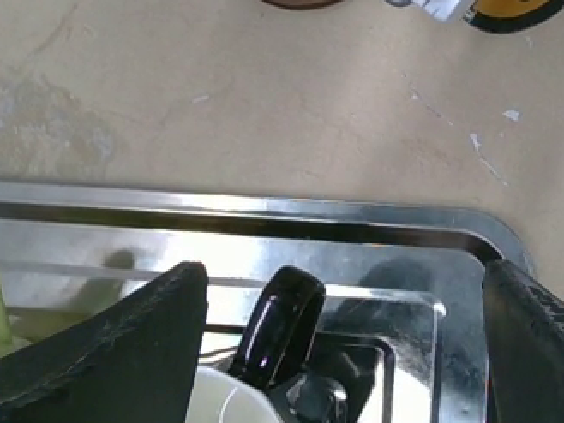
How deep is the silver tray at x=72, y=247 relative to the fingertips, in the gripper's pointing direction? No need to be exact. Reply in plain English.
0.12 m forward.
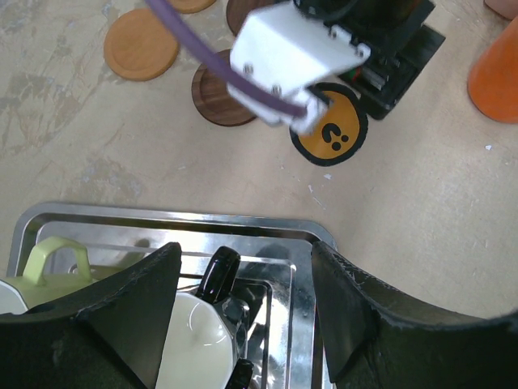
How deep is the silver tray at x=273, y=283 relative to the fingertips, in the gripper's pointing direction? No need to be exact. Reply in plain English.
0.07 m forward.
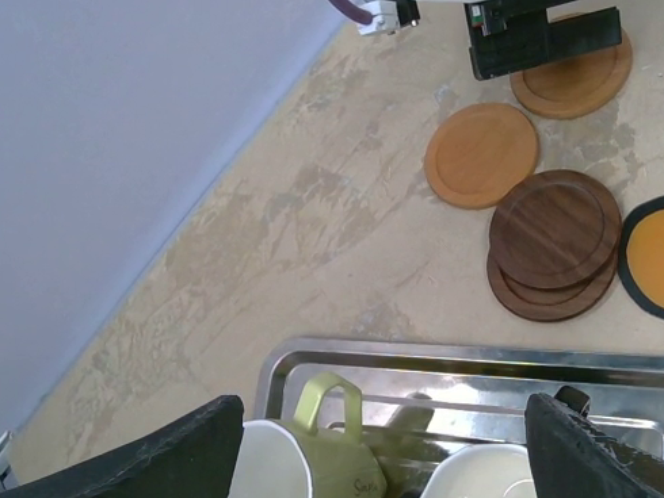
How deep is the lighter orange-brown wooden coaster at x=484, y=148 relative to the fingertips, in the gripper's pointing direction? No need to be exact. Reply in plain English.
0.29 m forward.
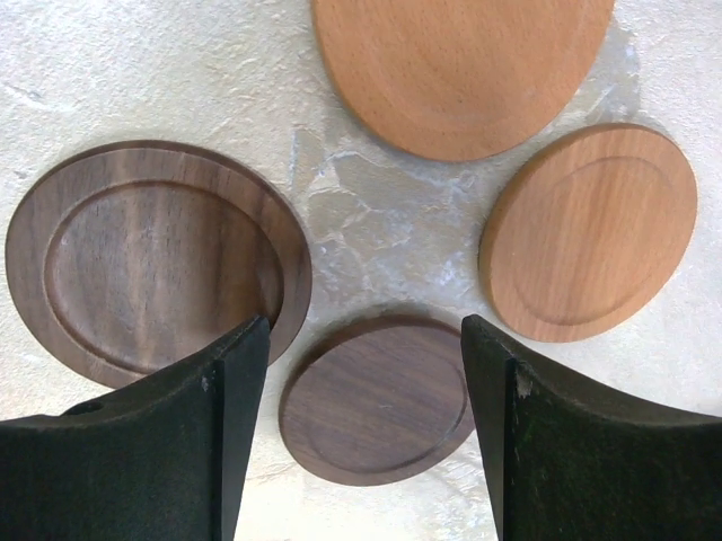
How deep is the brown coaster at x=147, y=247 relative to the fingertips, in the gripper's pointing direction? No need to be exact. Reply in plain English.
0.01 m forward.
